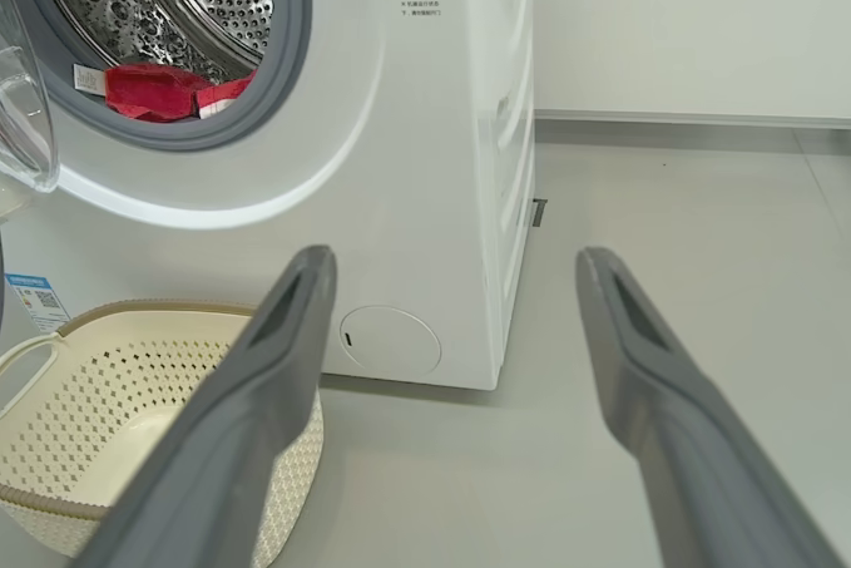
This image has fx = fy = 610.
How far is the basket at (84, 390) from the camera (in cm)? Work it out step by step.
Real size: about 24.2 cm
Edge pixels: (1, 504), (150, 301)
Size in the image = sqrt((150 - 1)^2 + (504 - 301)^2) = 252 px
Distance = focal length * real size / size in the image = 610 * 24.2 / 252 = 58.6 cm
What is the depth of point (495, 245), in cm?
60.6
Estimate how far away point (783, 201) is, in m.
0.953
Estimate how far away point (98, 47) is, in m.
0.612
